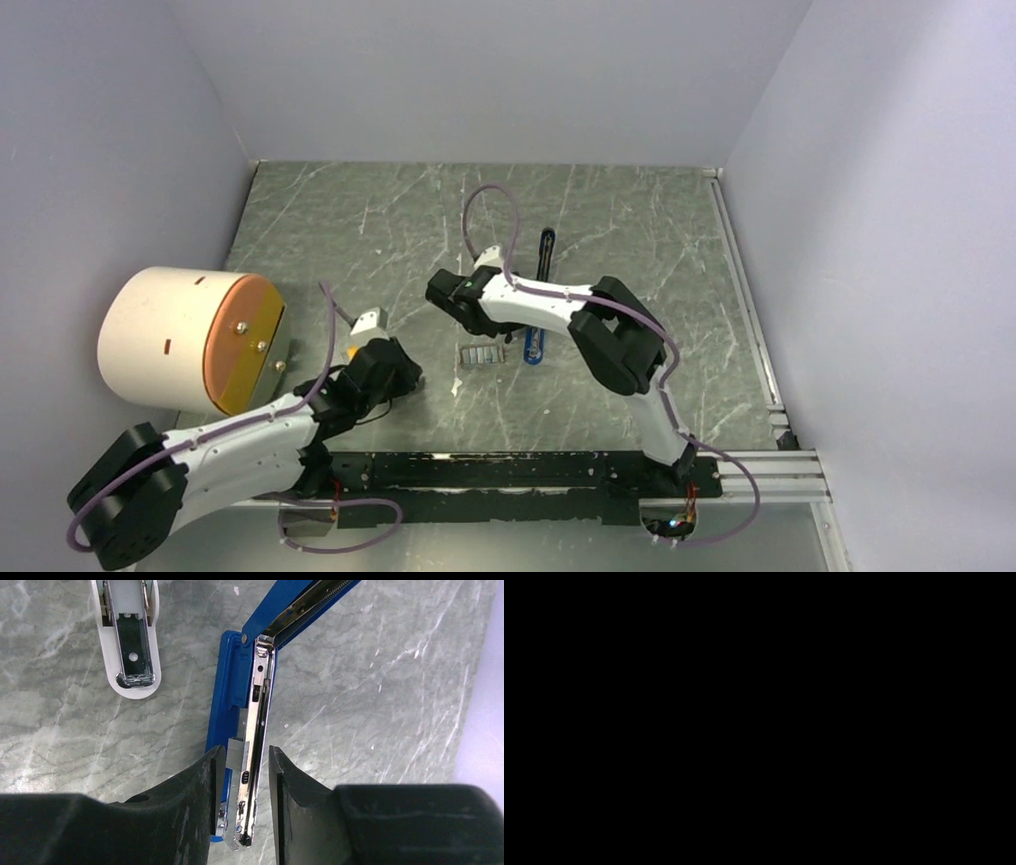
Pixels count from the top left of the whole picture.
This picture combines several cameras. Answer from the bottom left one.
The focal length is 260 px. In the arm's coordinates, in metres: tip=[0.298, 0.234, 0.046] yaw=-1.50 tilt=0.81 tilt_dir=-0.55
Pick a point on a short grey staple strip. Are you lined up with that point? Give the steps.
Short grey staple strip: at (237, 753)
Spot straight below the gripper: (235, 747)
Error right in the picture ~ 0.001 m
Error up in the picture ~ -0.005 m
Picture right, in the arm's axes = (cos(yaw), sin(yaw)) = (cos(-1.50), sin(-1.50)) = (0.071, -0.997)
Picture up, in the arm's axes = (-sin(yaw), cos(yaw)) = (0.997, 0.071)
Move = error right * picture right + error up * picture up = 0.001 * (0.071, -0.997) + (-0.005) * (0.997, 0.071) = (-0.005, -0.001) m
Target = tip + move = (0.298, 0.234) + (-0.005, -0.001) = (0.293, 0.233) m
Distance to move = sqrt((-0.005)**2 + (-0.001)**2) = 0.005 m
Lined up (within 0.02 m)? 0.005 < 0.02, so yes
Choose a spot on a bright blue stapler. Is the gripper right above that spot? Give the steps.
Bright blue stapler: at (229, 707)
Spot straight below the gripper: (235, 747)
Error right in the picture ~ 0.004 m
Error up in the picture ~ 0.022 m
Picture right, in the arm's axes = (cos(yaw), sin(yaw)) = (cos(-1.50), sin(-1.50)) = (0.071, -0.997)
Picture up, in the arm's axes = (-sin(yaw), cos(yaw)) = (0.997, 0.071)
Move = error right * picture right + error up * picture up = 0.004 * (0.071, -0.997) + 0.022 * (0.997, 0.071) = (0.022, -0.002) m
Target = tip + move = (0.298, 0.234) + (0.022, -0.002) = (0.320, 0.232) m
Distance to move = sqrt(0.022**2 + (-0.002)**2) = 0.022 m
Lined up (within 0.02 m)? 0.022 >= 0.02, so no
